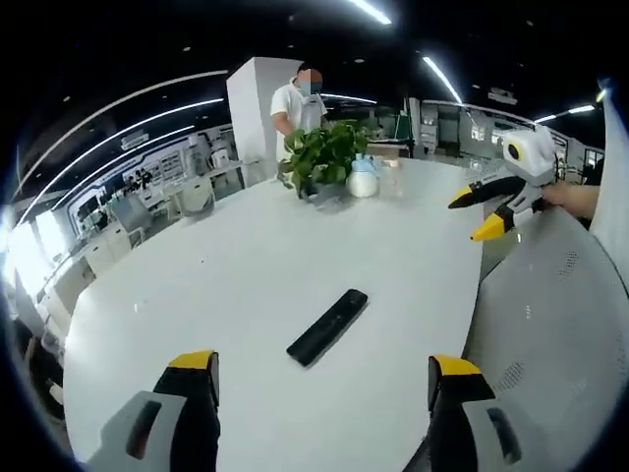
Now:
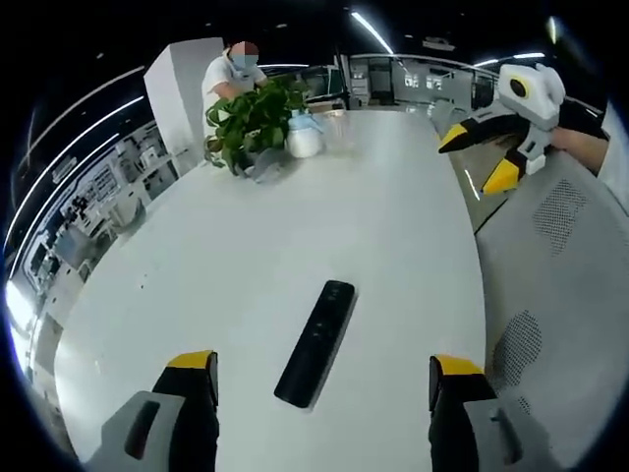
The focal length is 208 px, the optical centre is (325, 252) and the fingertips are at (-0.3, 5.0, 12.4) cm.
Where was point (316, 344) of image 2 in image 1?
[330, 327]
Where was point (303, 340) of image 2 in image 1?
[320, 322]
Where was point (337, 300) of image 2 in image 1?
[355, 304]
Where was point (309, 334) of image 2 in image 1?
[325, 320]
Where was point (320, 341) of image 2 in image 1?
[333, 326]
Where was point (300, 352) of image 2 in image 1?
[315, 329]
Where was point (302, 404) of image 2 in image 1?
[305, 363]
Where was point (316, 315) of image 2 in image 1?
[335, 309]
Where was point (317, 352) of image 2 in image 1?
[328, 332]
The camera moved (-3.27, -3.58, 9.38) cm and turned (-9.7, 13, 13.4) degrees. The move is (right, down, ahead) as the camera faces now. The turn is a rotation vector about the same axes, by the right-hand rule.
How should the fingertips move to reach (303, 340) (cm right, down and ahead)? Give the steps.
Match in image 1: (320, 322)
Lens distortion: too large to triangulate
Depth by eye ≈ 20.9 cm
Right of the camera ≈ -2.4 cm
Down from the camera ≈ 9.5 cm
Offset = (right, down, depth) - fingertips = (-2.4, 9.5, 20.9) - (-0.3, 5.0, 12.4) = (-2.1, 4.5, 8.5) cm
Would the fingertips close on that exact spot? no
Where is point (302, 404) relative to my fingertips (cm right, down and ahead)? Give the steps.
Match in image 1: (305, 363)
Lens distortion: too large to triangulate
Depth by eye ≈ 16.0 cm
Right of the camera ≈ -2.3 cm
Down from the camera ≈ 14.6 cm
Offset = (right, down, depth) - fingertips = (-2.3, 14.6, 16.0) - (-0.3, 5.0, 12.4) = (-2.0, 9.6, 3.6) cm
Would the fingertips close on that exact spot? no
